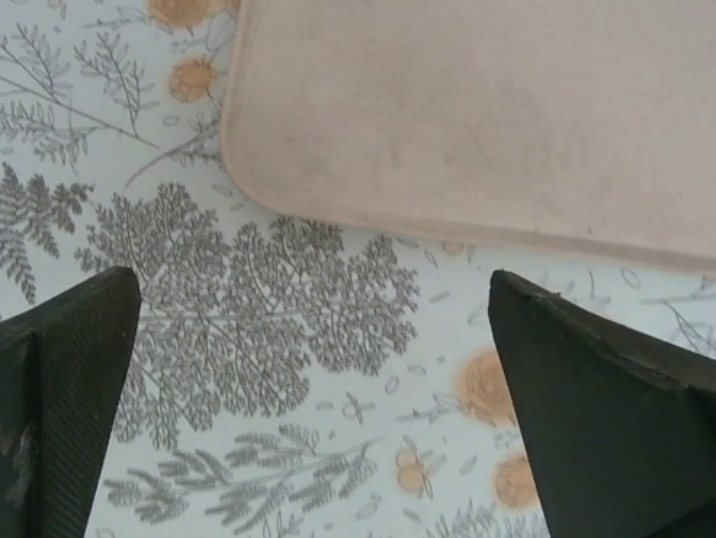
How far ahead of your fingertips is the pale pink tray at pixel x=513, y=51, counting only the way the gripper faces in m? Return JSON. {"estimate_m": 0.144}
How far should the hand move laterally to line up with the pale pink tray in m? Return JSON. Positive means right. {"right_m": 0.093}
